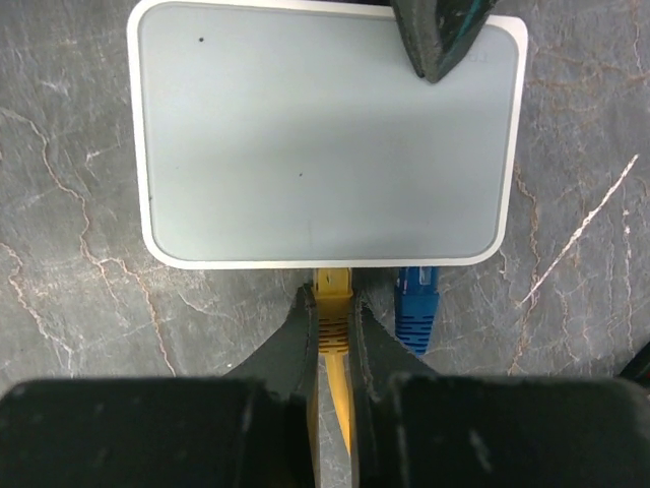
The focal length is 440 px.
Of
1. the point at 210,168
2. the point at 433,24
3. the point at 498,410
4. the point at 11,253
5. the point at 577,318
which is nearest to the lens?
the point at 498,410

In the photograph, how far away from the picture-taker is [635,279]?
0.168m

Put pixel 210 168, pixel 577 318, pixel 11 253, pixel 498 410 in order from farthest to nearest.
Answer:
pixel 577 318 → pixel 11 253 → pixel 210 168 → pixel 498 410

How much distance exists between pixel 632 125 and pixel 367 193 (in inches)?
4.13

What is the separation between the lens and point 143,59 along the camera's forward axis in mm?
104

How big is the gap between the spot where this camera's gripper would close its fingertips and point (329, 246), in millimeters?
30

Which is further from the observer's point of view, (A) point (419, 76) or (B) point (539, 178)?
(B) point (539, 178)

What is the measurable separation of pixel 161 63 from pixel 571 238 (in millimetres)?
147

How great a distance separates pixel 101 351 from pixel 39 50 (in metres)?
0.095

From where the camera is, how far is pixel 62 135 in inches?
5.18

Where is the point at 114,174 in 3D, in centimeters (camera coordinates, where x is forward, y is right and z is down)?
(13.6, -6.4, -2.1)

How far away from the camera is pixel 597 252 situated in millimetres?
162

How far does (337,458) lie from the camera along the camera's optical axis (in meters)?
0.112

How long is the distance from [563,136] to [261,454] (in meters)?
0.152

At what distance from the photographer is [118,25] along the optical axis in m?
0.125

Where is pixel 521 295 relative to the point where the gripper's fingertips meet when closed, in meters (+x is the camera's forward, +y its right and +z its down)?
(0.014, 0.070, 0.002)

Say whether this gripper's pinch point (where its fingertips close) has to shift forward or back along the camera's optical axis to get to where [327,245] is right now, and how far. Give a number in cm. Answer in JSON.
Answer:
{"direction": "back", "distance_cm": 2.4}

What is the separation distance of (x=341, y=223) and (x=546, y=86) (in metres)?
0.086

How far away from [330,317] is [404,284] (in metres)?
0.046

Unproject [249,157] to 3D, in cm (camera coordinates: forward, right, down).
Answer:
(11.5, -1.9, -2.3)

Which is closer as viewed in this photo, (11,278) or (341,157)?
(341,157)

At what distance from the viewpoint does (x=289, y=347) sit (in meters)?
0.092

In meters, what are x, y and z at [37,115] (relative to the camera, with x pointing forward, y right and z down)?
(0.129, -0.083, -0.037)

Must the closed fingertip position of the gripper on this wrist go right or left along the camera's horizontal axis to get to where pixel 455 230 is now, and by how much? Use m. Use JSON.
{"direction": "right", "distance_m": 0.034}

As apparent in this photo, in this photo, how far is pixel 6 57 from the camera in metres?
0.124

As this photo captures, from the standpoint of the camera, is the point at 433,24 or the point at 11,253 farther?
the point at 11,253

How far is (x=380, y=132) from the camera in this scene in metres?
0.117
